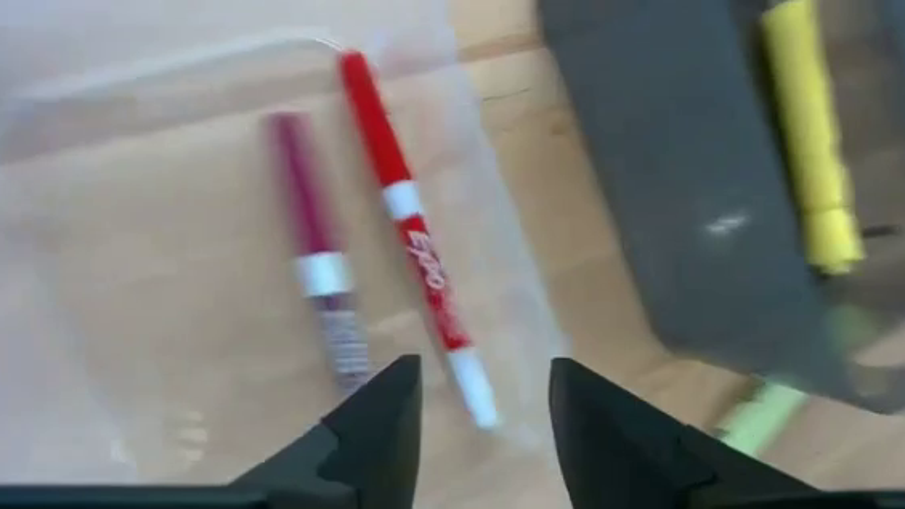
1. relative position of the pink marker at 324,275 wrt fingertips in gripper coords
0.052 metres left, then 0.001 metres up, then 0.071 metres forward.
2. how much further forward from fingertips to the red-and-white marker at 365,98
0.090 metres.
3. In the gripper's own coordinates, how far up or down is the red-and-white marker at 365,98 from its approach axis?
0.058 metres up.
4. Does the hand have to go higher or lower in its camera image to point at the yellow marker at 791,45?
Up.
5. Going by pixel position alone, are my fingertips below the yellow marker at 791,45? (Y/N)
Y.
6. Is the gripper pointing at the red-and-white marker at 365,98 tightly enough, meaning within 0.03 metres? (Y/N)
N.
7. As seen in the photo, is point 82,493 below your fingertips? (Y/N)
Y.
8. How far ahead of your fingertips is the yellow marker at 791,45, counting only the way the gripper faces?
0.151 metres.
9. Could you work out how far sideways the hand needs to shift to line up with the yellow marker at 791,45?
0.138 metres right.
